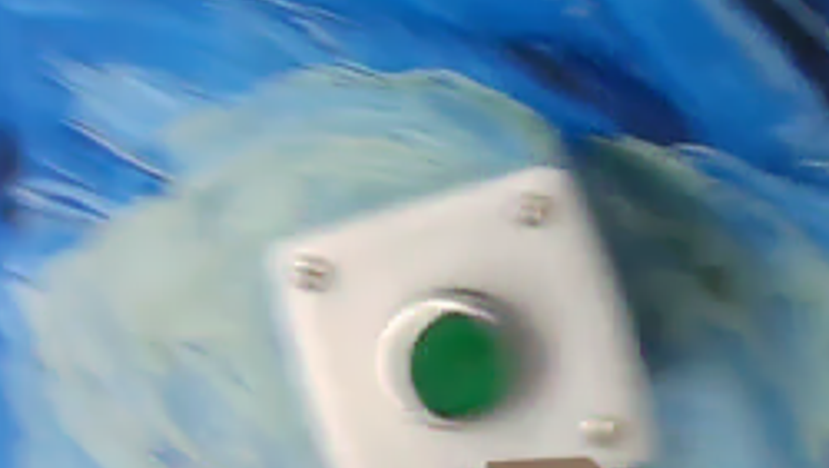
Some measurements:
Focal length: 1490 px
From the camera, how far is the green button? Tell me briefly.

0.313 meters from the camera.

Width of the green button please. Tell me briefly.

Around 0.021 meters, I'd say.

